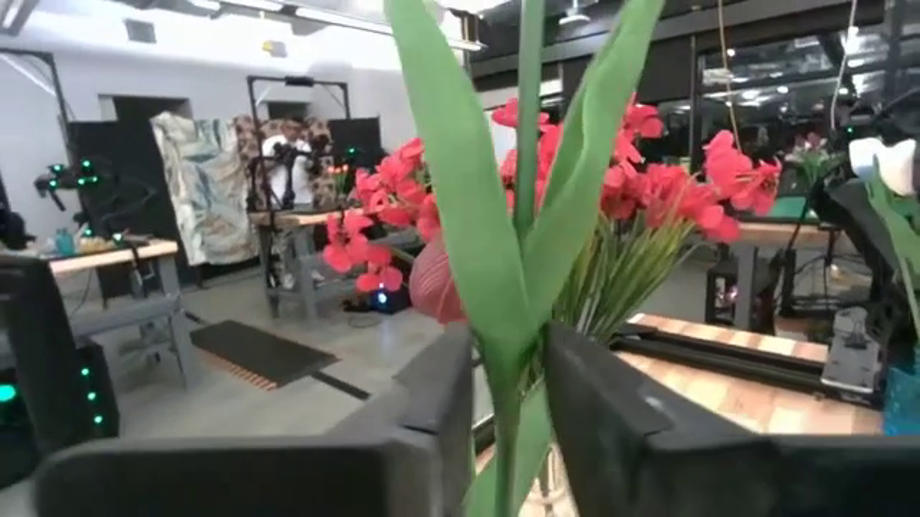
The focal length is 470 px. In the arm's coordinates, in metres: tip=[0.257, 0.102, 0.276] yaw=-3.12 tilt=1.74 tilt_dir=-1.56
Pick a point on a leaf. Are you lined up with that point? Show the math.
Leaf: at (567, 217)
Going straight down, the gripper lands at: (507, 344)
Offset right in the picture ≈ 0.013 m
Offset up in the picture ≈ -0.003 m
Picture right, in the arm's axes = (cos(yaw), sin(yaw)) = (cos(-3.12), sin(-3.12)) = (-1.000, -0.022)
Picture up, in the arm's axes = (-sin(yaw), cos(yaw)) = (0.022, -1.000)
Move = offset right × picture right + offset up × picture up = 0.013 × (-1.000, -0.022) + (-0.003) × (0.022, -1.000) = (-0.013, 0.003) m
Target = tip + move = (0.257, 0.102) + (-0.013, 0.003) = (0.244, 0.105) m
Length of the move = √((-0.013)² + 0.003²) = 0.013 m
Lined up (within 0.02 m)? 0.013 < 0.02, so yes
